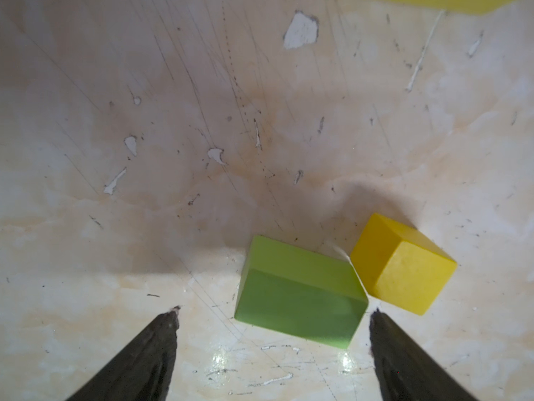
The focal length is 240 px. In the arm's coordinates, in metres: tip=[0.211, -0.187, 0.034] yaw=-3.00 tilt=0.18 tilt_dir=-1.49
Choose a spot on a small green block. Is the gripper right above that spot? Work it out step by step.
Small green block: at (297, 291)
Going straight down, the gripper lands at: (268, 324)
Gap right in the image: about 0.012 m
Gap up in the image: about 0.014 m
Image right, in the arm's axes = (cos(yaw), sin(yaw)) = (cos(-3.00), sin(-3.00)) = (-0.990, -0.141)
Image up, in the arm's axes = (-sin(yaw), cos(yaw)) = (0.141, -0.990)
Move = gap right * image right + gap up * image up = 0.012 * (-0.990, -0.141) + 0.014 * (0.141, -0.990) = (-0.010, -0.016) m
Goal = tip + move = (0.211, -0.187) + (-0.010, -0.016) = (0.201, -0.203) m
Length of the move = sqrt((-0.010)^2 + (-0.016)^2) = 0.019 m
Lined up (within 0.02 m)? 0.019 < 0.02, so yes
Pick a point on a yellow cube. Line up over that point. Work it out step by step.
Yellow cube: at (401, 265)
Going straight down, the gripper lands at: (268, 324)
Gap right in the image: about 0.050 m
Gap up in the image: about 0.025 m
Image right, in the arm's axes = (cos(yaw), sin(yaw)) = (cos(-3.00), sin(-3.00)) = (-0.990, -0.141)
Image up, in the arm's axes = (-sin(yaw), cos(yaw)) = (0.141, -0.990)
Move = gap right * image right + gap up * image up = 0.050 * (-0.990, -0.141) + 0.025 * (0.141, -0.990) = (-0.046, -0.032) m
Goal = tip + move = (0.211, -0.187) + (-0.046, -0.032) = (0.165, -0.219) m
Length of the move = sqrt((-0.046)^2 + (-0.032)^2) = 0.056 m
Lined up to begin with (within 0.02 m)? 0.056 >= 0.02, so no
